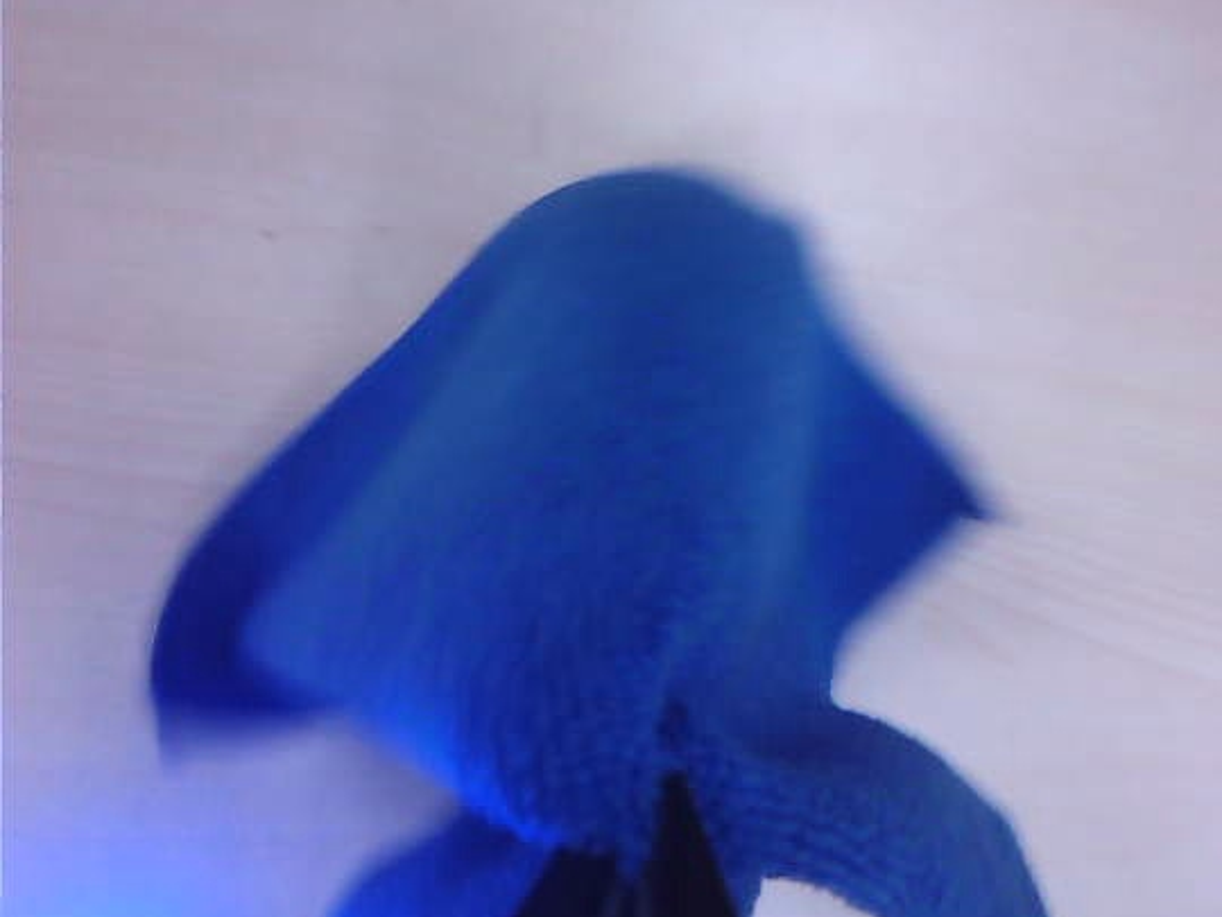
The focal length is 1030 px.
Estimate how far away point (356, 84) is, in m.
0.24
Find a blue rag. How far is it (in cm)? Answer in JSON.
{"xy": [637, 333], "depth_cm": 22.2}
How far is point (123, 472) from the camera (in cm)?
23.3
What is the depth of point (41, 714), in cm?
23.3
